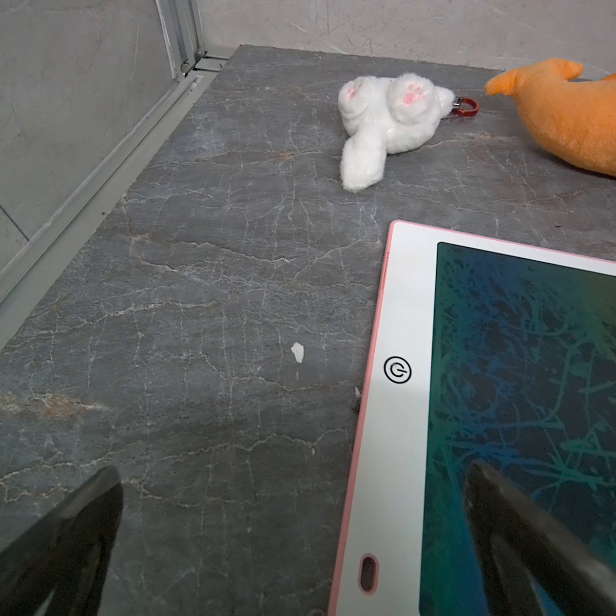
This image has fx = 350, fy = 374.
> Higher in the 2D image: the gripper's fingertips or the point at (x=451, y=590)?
The gripper's fingertips
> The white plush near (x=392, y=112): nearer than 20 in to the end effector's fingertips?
Yes
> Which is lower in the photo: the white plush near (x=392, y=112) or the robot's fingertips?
The robot's fingertips
